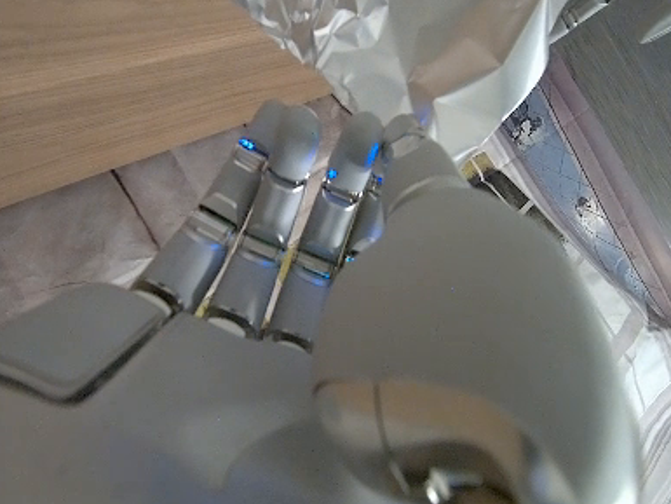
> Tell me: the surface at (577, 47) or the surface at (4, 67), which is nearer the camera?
the surface at (4, 67)
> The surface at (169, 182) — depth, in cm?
around 48.7cm
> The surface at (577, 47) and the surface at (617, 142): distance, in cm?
around 40.9cm
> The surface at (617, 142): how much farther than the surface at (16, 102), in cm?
around 145.5cm
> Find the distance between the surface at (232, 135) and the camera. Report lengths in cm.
around 53.8cm
